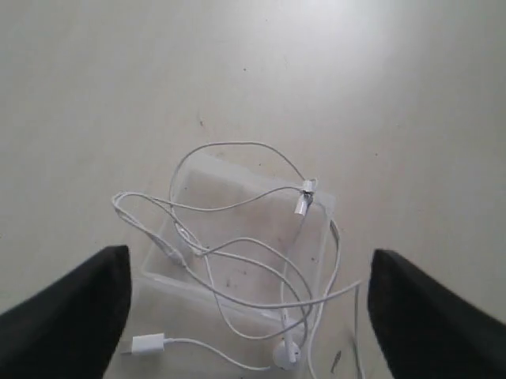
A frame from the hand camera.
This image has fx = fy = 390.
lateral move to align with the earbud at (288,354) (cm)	2.1 to the right
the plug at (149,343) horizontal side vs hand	left
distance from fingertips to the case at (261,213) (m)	0.164
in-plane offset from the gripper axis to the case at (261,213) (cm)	0.5 to the right and 5.6 down
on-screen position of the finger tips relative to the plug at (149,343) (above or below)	above
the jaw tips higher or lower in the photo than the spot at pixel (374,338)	higher
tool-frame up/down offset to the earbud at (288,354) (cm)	11.6 down
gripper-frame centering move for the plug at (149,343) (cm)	6.2 to the left and 10.5 down
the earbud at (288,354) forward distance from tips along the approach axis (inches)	3.3
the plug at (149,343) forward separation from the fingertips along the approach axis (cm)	8.0
